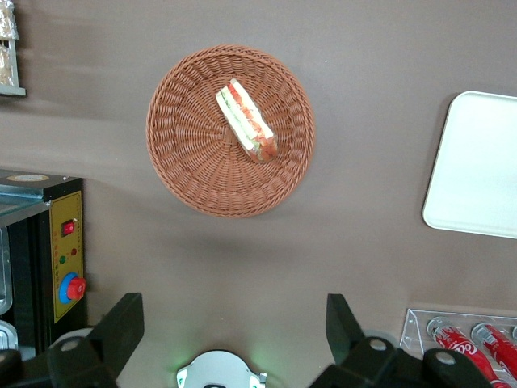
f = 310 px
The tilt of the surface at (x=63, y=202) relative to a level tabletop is 88°.
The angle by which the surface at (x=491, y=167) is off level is 2°.
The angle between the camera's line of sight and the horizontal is 78°.
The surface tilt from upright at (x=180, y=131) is 88°.
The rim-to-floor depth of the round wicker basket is 4 cm.
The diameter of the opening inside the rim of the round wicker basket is 27 cm.
